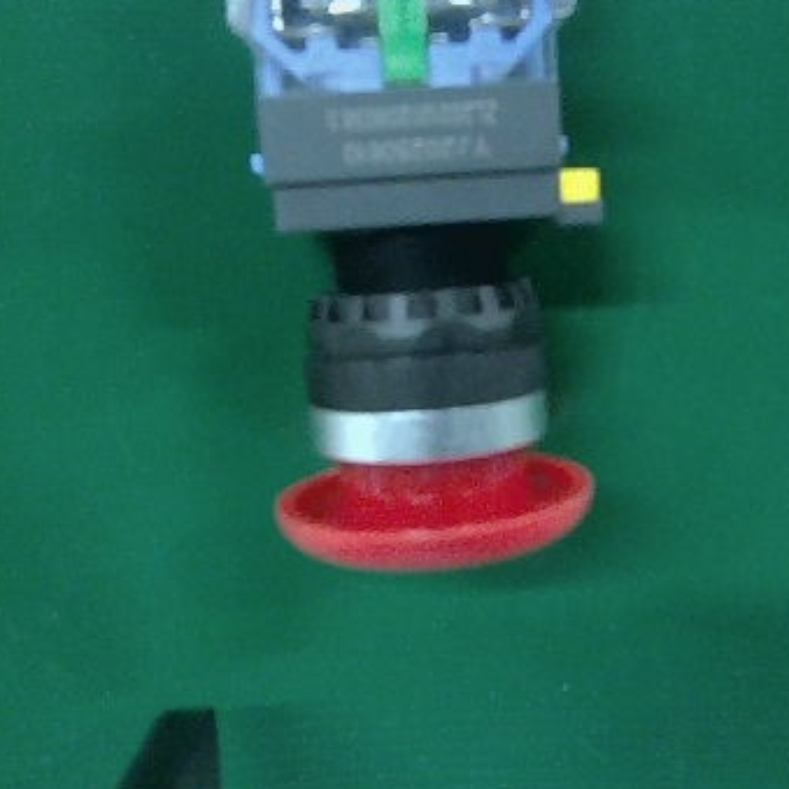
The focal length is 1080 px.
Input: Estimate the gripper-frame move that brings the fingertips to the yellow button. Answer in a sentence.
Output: The move that takes the tool tip to the yellow button, in its own frame, is 0.4 cm to the right, 8.0 cm up and 1.6 cm back.
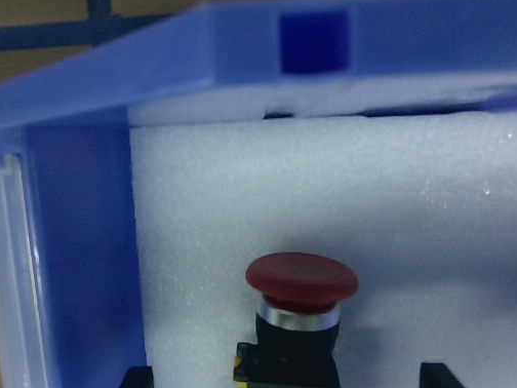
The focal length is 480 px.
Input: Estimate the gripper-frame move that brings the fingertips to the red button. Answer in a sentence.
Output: The move that takes the tool tip to the red button, in its own frame, is 0.4 cm to the right, 3.3 cm up and 0.1 cm forward.
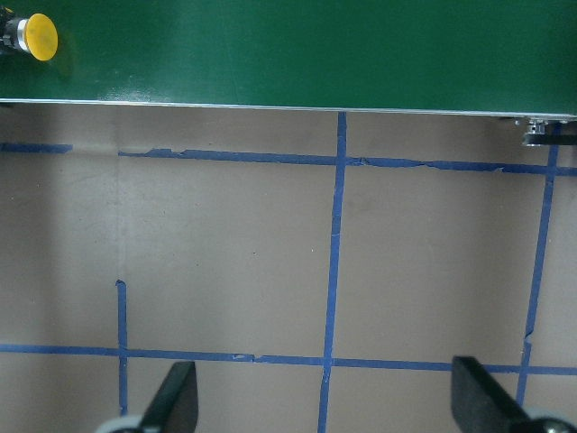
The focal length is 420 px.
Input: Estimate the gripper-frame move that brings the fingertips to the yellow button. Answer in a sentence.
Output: The move that takes the tool tip to the yellow button, in its own frame, is 23.4 cm to the left, 19.3 cm up and 23.1 cm forward.
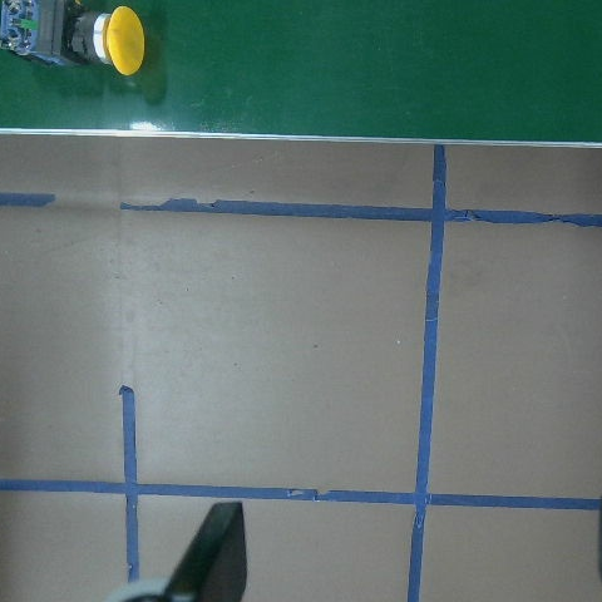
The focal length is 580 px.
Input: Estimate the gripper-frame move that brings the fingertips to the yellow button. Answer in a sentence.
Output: The move that takes the tool tip to the yellow button, in its own frame, is 16.6 cm to the left, 20.1 cm up and 22.2 cm forward.
